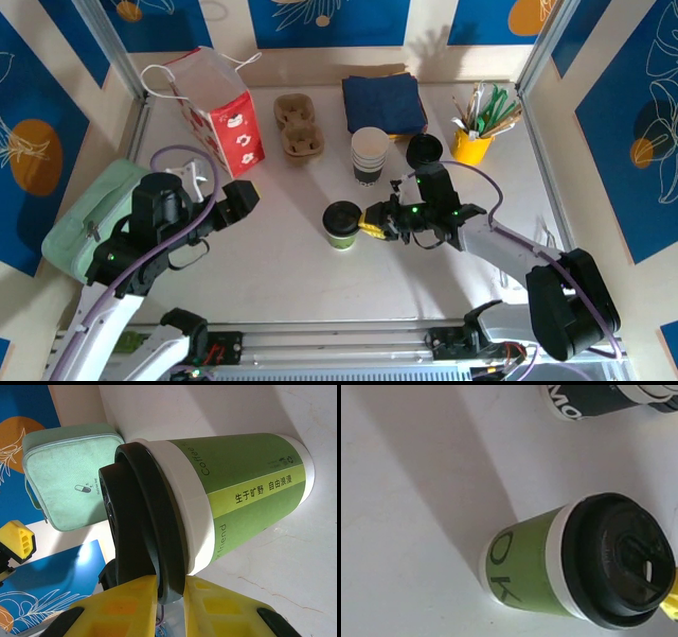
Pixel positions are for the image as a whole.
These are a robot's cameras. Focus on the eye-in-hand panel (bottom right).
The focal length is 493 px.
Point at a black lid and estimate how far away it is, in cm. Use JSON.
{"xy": [618, 561], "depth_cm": 30.6}
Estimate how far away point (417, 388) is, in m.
0.388
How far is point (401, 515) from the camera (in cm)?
35.4
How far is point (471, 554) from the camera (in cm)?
38.6
